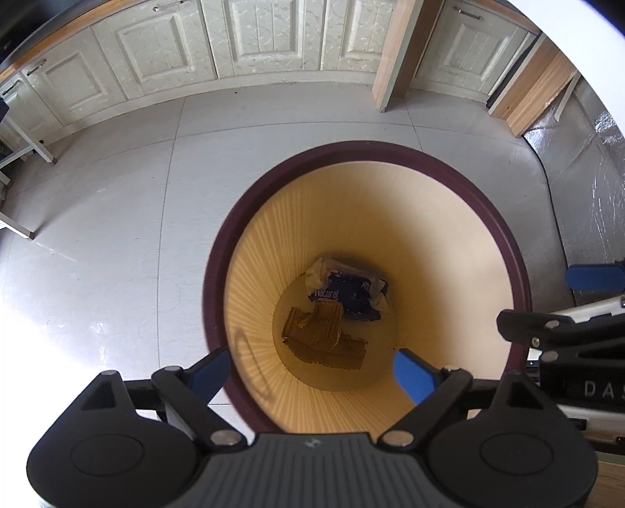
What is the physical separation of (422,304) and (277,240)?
21.3cm

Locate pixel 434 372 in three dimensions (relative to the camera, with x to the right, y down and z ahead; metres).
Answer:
(0.050, 0.036, 0.109)

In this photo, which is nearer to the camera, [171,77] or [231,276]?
[231,276]

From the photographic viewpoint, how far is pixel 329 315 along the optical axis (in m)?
0.421

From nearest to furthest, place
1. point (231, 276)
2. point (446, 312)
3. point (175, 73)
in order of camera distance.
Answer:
point (231, 276), point (446, 312), point (175, 73)

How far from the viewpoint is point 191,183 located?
2.516ft

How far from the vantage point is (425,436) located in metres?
0.061

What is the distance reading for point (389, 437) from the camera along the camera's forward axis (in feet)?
0.201

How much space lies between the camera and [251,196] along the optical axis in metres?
0.198

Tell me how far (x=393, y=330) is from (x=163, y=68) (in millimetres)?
1048

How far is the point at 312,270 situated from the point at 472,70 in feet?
3.447

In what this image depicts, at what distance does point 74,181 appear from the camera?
756 millimetres

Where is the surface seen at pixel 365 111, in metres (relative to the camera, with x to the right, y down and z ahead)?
(0.182, -0.592, 0.858)

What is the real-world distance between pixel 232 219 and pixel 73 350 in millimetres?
834

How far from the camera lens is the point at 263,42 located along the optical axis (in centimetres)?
67.3

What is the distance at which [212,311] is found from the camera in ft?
0.601

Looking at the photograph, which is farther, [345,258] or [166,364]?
[166,364]

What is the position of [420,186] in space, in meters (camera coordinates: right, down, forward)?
(0.098, -0.089, 0.242)

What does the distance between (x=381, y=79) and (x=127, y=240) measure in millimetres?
950

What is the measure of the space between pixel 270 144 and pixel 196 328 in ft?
1.880

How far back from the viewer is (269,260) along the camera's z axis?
0.294m

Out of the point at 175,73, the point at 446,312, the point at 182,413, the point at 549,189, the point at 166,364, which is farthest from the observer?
the point at 549,189

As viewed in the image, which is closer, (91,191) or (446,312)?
(446,312)
